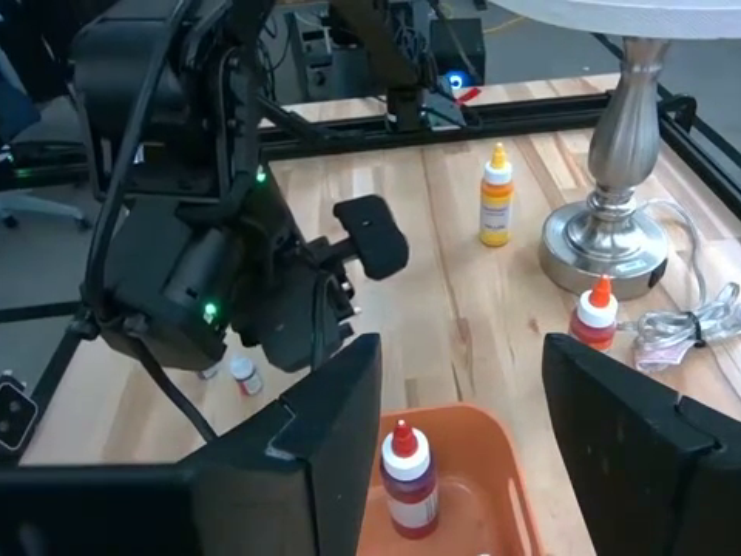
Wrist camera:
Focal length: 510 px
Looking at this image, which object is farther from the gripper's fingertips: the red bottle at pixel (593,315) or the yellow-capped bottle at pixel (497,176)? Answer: yellow-capped bottle
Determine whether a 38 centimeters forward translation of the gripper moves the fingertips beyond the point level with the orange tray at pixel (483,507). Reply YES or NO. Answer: YES
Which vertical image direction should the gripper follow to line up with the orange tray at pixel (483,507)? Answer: down
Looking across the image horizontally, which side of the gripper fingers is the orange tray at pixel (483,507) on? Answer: right
